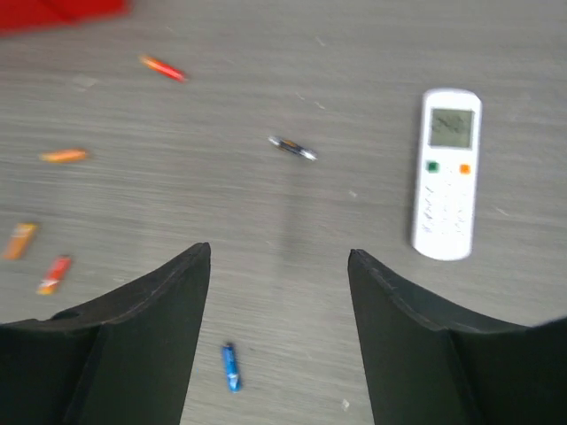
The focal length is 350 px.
Q: Tell me how long the remote control located at (447, 173) is, end to end. Answer in centimeters. Leave out the unit.
A: 15.3
Q: Quick check: the remote control located at (447, 173) wider than 8.4 centimeters?
A: No
Q: Find the depth of the dark battery located at (292, 147). Answer in centimeters. Leave out the unit.
A: 32.4
